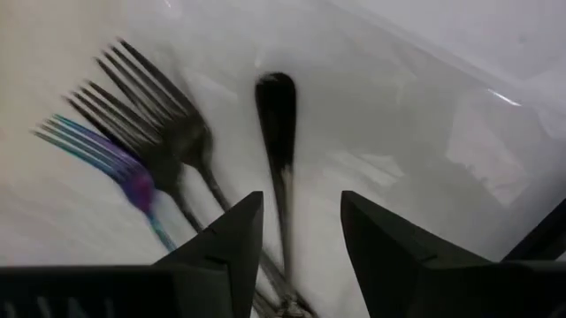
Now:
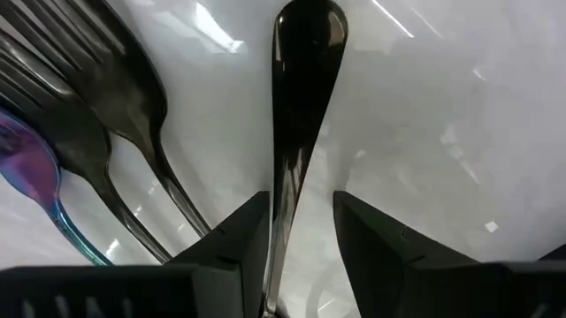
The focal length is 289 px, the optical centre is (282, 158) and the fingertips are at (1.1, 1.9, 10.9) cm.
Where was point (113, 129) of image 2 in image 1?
[183, 160]
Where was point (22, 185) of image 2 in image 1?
[134, 202]
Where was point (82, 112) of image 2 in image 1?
[166, 150]
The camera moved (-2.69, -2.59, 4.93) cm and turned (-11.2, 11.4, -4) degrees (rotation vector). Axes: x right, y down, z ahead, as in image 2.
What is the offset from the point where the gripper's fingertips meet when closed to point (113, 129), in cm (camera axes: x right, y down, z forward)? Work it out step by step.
Match in image 1: (183, 160)
Lens distortion: small
Without the rotation = (183, 160) rotated by (11.2, -11.4, 4) degrees = (112, 90)
Parallax in y = 90 - 129 = -39 px
Pixels from centre = 90 - 158 = -68 px
Depth = (focal length × move down - pixels from centre × move ahead) / parallax = (289 × (-2.59) - (-68) × 4.93) / (-39) = (-748.51 - (-335.24)) / (-39) = -413.27 / (-39) = 10.6 cm
Right of the camera = (x - centre x) × depth / focal length = (113 - 282) × 10.6 / 289 = -6.2 cm
Down from the camera = (y - centre y) × depth / focal length = (129 - 158) × 10.6 / 289 = -1.1 cm
Offset = (right, down, depth) - fingertips = (-6.2, -1.1, 10.6) - (1.1, 1.9, 10.9) = (-7.3, -3.0, -0.3) cm
Between the fingers? no
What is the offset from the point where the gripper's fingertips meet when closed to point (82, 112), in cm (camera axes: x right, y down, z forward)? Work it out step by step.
Match in image 1: (166, 150)
Lens distortion: small
Without the rotation = (166, 150) rotated by (11.2, -11.4, 4) degrees = (91, 77)
Parallax in y = 77 - 112 = -35 px
Pixels from centre = 77 - 158 = -81 px
Depth = (focal length × move down - pixels from centre × move ahead) / parallax = (289 × (-2.59) - (-81) × 4.93) / (-35) = (-748.51 - (-399.33)) / (-35) = -349.18 / (-35) = 10.0 cm
Right of the camera = (x - centre x) × depth / focal length = (82 - 282) × 10.0 / 289 = -6.9 cm
Down from the camera = (y - centre y) × depth / focal length = (112 - 158) × 10.0 / 289 = -1.6 cm
Offset = (right, down, depth) - fingertips = (-6.9, -1.6, 10.0) - (1.1, 1.9, 10.9) = (-8.0, -3.5, -0.9) cm
Between the fingers? no
